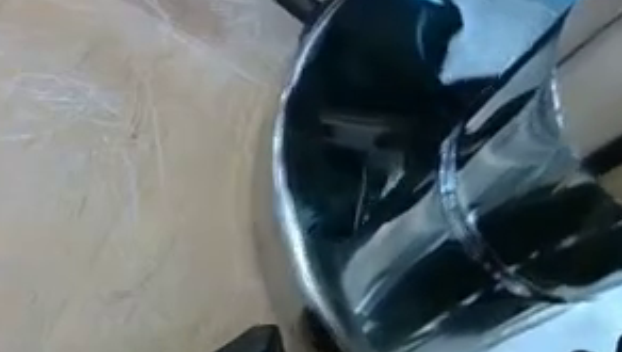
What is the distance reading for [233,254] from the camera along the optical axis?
105 millimetres

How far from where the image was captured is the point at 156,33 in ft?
0.381

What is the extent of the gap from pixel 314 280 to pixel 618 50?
5.0 centimetres

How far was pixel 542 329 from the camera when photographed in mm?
99

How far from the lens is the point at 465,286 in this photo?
0.096 m

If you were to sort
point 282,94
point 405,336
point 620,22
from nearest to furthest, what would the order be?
point 620,22 < point 405,336 < point 282,94

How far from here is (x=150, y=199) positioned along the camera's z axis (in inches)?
4.13

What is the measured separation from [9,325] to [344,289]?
0.045 m

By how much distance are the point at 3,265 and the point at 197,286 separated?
2.6 centimetres

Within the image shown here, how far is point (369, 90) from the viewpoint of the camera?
0.109m

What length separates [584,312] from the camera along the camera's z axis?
102mm

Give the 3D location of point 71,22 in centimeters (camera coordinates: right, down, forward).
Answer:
(-3.7, -2.4, 11.3)

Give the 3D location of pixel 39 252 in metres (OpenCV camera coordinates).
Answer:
(-0.037, 0.011, 0.098)

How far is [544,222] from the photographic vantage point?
84 mm

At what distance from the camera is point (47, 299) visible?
96mm

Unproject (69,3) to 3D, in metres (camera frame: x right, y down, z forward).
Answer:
(-0.038, -0.027, 0.114)

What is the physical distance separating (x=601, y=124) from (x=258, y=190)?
55 mm

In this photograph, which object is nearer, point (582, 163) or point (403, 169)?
point (582, 163)

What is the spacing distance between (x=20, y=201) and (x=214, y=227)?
27mm

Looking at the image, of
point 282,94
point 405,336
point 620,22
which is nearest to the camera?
point 620,22

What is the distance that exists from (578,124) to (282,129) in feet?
0.151

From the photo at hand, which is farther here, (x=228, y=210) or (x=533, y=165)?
(x=228, y=210)

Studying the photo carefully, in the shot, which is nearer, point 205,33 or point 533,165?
point 533,165
